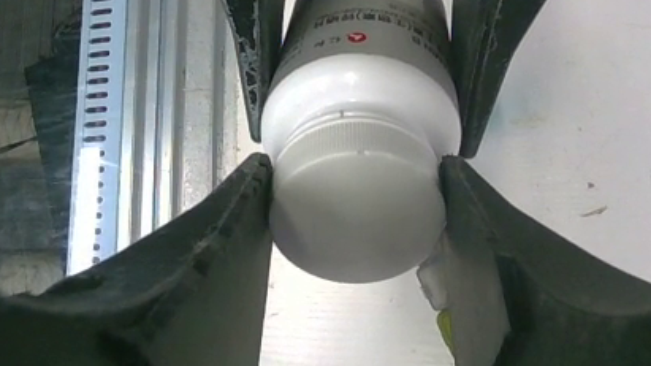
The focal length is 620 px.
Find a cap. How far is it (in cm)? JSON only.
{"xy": [357, 202], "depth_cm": 13.0}
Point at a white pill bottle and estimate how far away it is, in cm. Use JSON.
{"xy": [360, 122], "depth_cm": 13.1}
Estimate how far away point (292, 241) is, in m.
0.14
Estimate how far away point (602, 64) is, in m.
0.39
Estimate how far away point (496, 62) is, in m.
0.15
